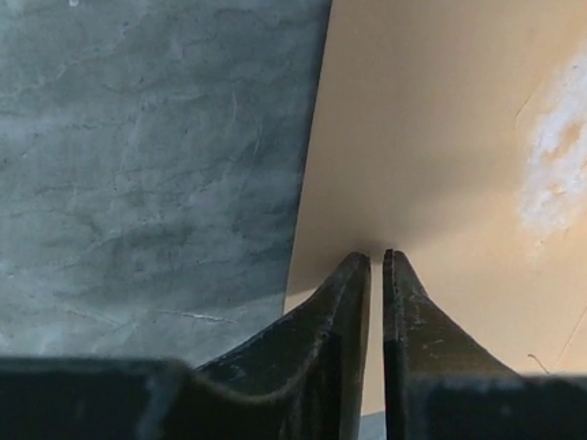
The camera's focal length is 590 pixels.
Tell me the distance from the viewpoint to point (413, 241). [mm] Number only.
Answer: 151
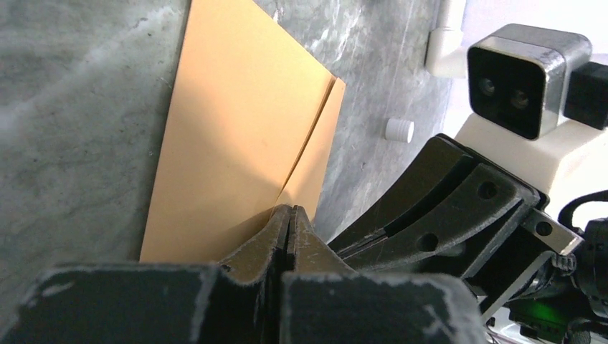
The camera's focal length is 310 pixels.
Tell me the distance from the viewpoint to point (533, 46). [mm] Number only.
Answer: 127
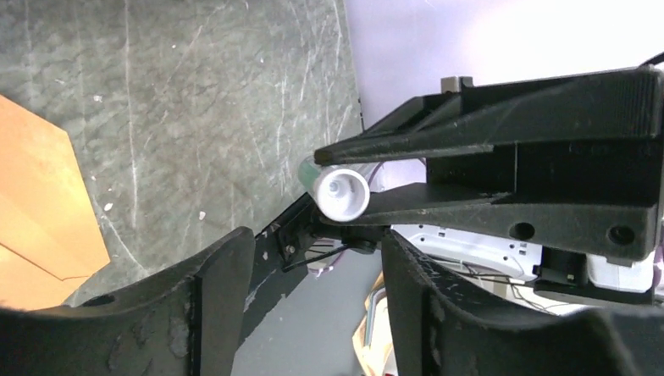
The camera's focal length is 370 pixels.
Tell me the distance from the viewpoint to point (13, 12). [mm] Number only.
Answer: 261
